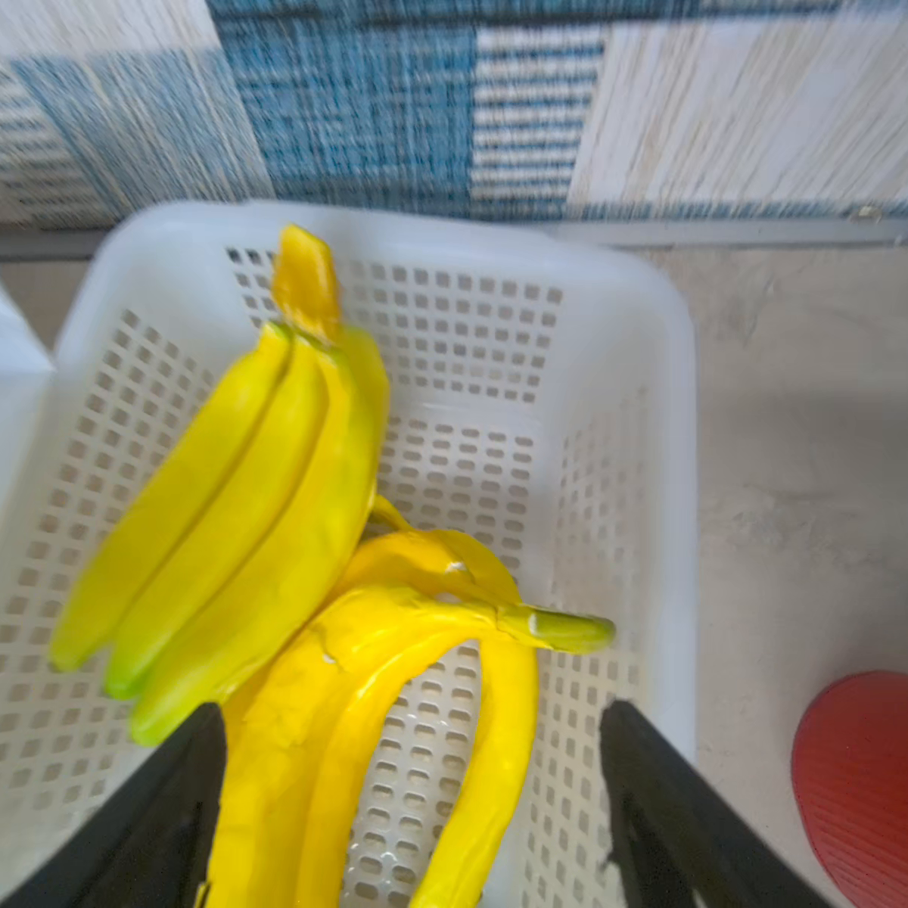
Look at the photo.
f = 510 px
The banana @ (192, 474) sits 24.8 cm from the camera.
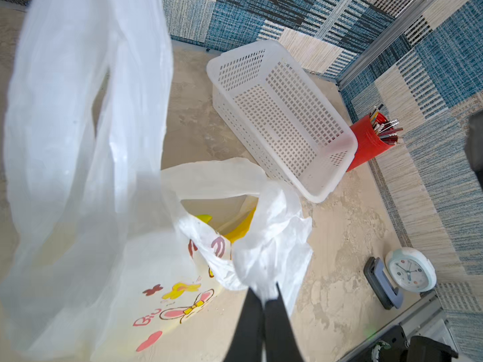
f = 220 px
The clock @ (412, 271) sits 57.8 cm from the camera.
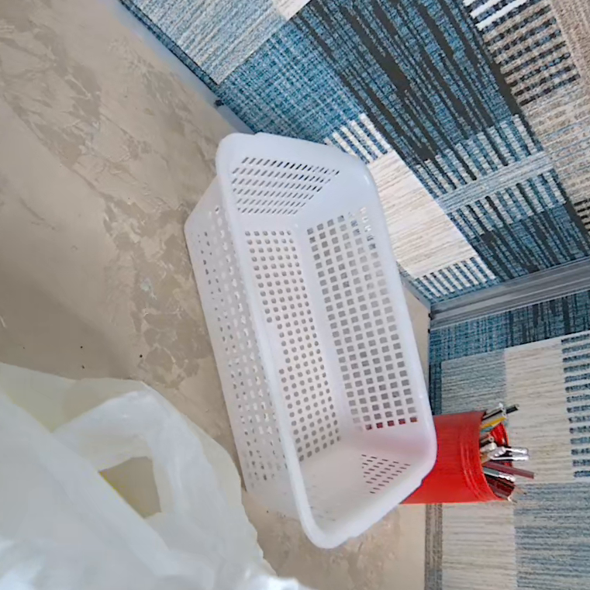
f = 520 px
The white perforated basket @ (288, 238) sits 66.2 cm from the camera.
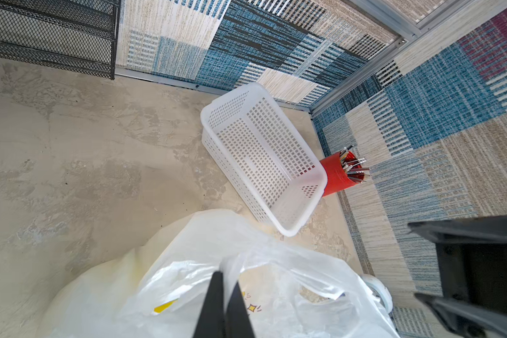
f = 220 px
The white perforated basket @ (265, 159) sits 68.8 cm from the camera.
